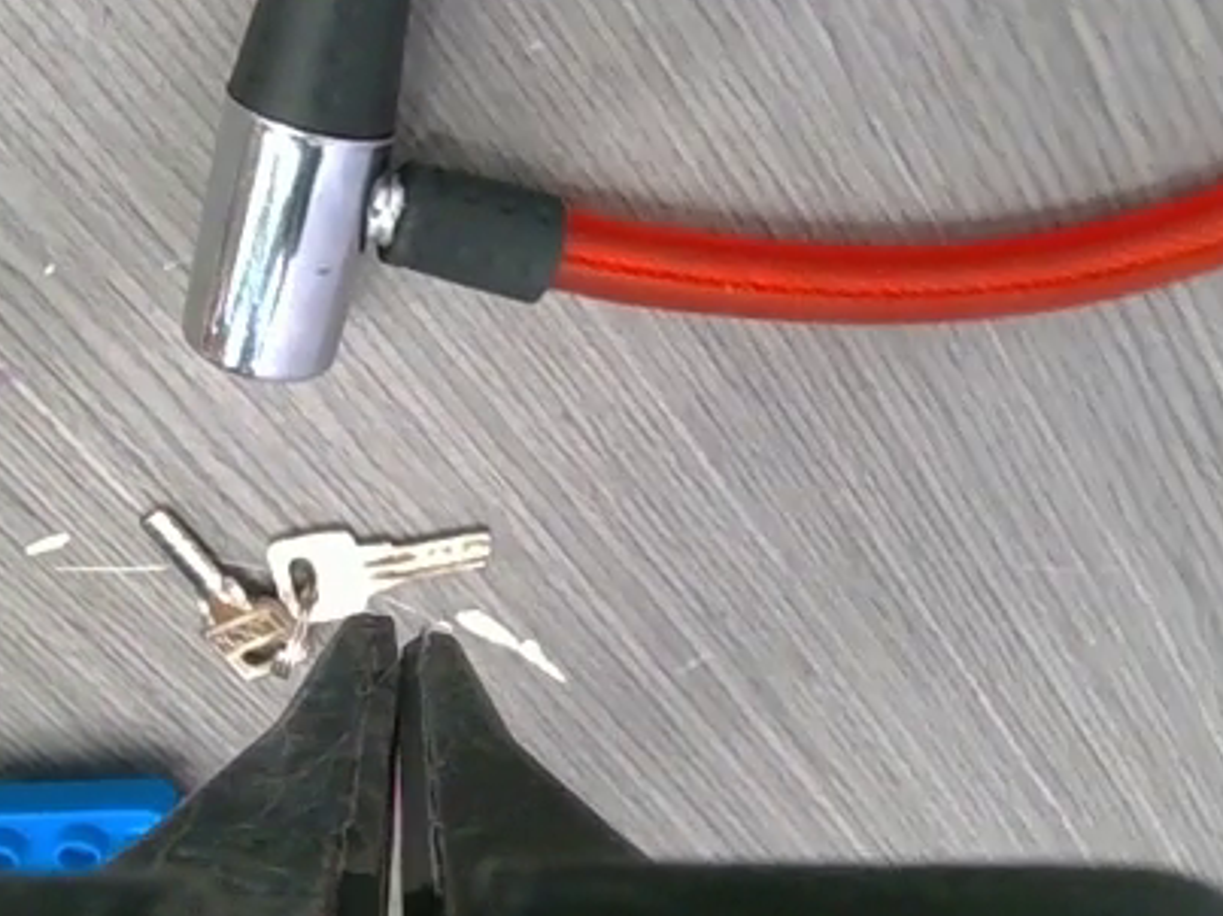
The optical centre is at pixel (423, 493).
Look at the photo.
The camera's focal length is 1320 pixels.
Q: Give the small key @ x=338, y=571's coordinates in the camera frame, in metres, with axes x right, y down, z forward.
A: -0.016, 0.015, 0.243
Q: Give the chrome cylinder's coordinates in the camera frame, in metres, with axes x right, y down, z forward.
A: -0.021, -0.033, 0.189
